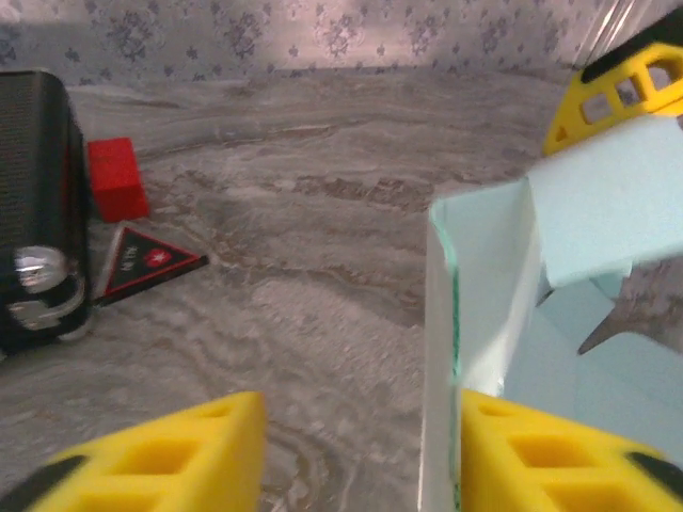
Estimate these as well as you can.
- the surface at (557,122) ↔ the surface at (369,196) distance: 19.3 centimetres
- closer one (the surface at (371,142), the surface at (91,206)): the surface at (91,206)
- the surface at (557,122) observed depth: 17.0 centimetres
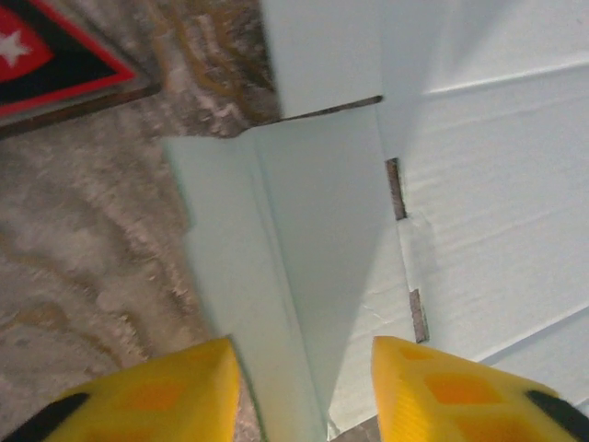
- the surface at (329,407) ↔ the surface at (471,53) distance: 12.8 centimetres
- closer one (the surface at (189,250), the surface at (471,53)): the surface at (189,250)
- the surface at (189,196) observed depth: 9.6 centimetres
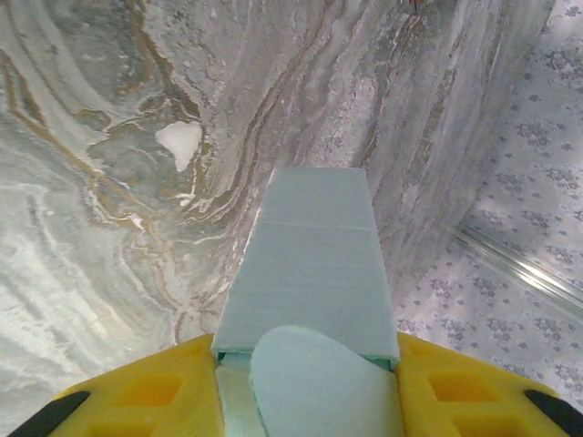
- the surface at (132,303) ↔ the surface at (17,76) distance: 10.9 centimetres
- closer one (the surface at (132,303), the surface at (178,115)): the surface at (178,115)
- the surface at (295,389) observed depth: 6.8 centimetres
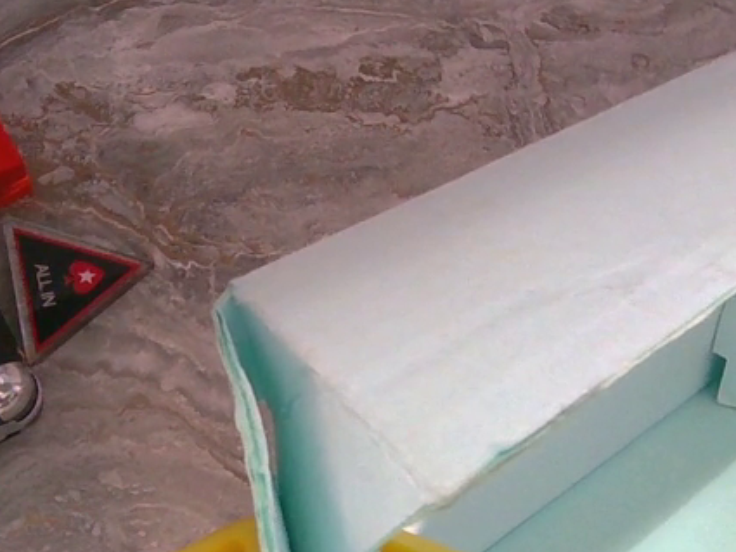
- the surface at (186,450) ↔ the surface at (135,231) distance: 10.5 centimetres
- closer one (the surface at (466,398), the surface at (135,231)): the surface at (466,398)
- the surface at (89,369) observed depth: 28.7 centimetres
